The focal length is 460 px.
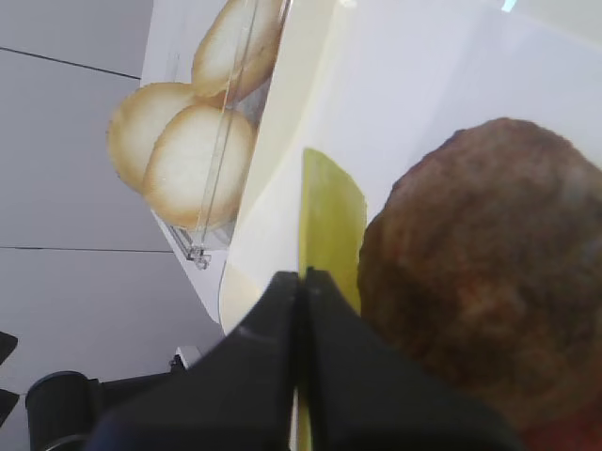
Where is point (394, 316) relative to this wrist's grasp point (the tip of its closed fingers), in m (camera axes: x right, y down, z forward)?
(0.031, 0.010, 0.032)

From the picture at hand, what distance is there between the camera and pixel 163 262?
114.5 cm

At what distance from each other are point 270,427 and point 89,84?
3.312ft

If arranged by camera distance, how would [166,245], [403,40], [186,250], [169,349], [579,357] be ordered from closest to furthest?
[579,357] < [403,40] < [186,250] < [166,245] < [169,349]

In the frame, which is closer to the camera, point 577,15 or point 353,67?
point 577,15

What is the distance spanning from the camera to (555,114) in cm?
15.7

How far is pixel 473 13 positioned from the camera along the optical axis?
0.188m

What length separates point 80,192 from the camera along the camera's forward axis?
3.244 feet

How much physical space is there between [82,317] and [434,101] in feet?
3.672

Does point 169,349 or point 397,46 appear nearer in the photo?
point 397,46

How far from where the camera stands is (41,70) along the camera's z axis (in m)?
0.877

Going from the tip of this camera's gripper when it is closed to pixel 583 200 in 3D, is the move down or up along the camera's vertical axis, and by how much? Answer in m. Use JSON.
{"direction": "up", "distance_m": 0.028}

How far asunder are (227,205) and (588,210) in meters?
0.220

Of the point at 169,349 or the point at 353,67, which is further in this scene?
the point at 169,349

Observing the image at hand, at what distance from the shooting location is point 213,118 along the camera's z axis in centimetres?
31.5

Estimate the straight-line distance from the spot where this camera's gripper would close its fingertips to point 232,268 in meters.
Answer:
0.193

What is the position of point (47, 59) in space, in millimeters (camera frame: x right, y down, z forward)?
(-483, -287, 874)

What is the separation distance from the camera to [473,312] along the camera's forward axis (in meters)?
0.132

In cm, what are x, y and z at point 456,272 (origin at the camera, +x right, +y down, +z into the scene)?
(4.6, 1.8, 13.9)

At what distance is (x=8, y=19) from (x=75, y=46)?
0.113m

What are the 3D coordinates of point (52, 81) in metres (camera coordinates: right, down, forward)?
(-0.483, -0.250, 0.891)

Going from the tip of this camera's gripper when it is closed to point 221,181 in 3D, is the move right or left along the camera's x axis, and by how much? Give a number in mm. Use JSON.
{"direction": "left", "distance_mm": 51}

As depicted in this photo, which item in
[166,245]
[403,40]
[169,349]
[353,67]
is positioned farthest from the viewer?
[169,349]

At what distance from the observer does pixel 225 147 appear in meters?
0.280

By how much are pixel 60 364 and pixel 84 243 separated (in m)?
0.336

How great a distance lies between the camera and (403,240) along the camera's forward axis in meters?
0.158

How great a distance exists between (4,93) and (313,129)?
82.7cm
